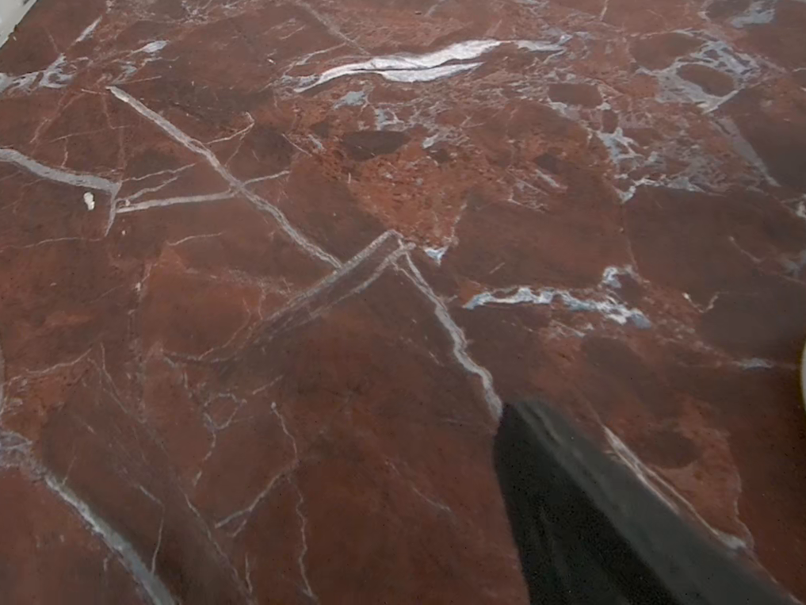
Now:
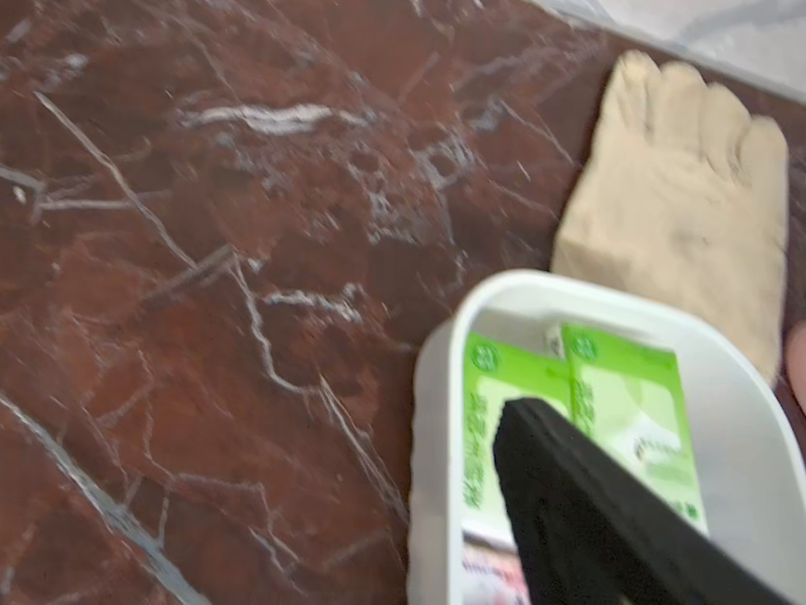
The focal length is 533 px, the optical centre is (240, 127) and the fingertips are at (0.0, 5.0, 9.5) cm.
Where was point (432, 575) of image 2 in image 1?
out of view
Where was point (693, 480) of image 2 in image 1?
out of view
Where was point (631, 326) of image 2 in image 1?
out of view
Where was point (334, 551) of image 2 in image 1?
out of view
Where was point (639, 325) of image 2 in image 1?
out of view
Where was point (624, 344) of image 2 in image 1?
out of view
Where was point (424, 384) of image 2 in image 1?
out of view
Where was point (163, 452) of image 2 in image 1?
[334, 584]
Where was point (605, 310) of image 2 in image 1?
out of view
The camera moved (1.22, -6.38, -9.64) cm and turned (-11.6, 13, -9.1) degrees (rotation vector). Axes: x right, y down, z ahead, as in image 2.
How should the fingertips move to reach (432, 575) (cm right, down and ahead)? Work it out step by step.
Match in image 1: out of view, so can't triangulate
Depth: about 21.5 cm
Right of the camera: about 7.8 cm
Down from the camera: about 16.9 cm
Offset = (right, down, depth) - fingertips = (7.8, 16.9, 21.5) - (0.0, 5.0, 9.5) = (7.8, 11.9, 12.0) cm
Between the fingers? no
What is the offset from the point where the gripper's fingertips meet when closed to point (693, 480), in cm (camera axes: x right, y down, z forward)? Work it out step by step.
Match in image 1: out of view, so can't triangulate
Depth: about 22.5 cm
Right of the camera: about 19.2 cm
Down from the camera: about 14.0 cm
Offset = (right, down, depth) - fingertips = (19.2, 14.0, 22.5) - (0.0, 5.0, 9.5) = (19.2, 9.0, 13.0) cm
Between the fingers? no
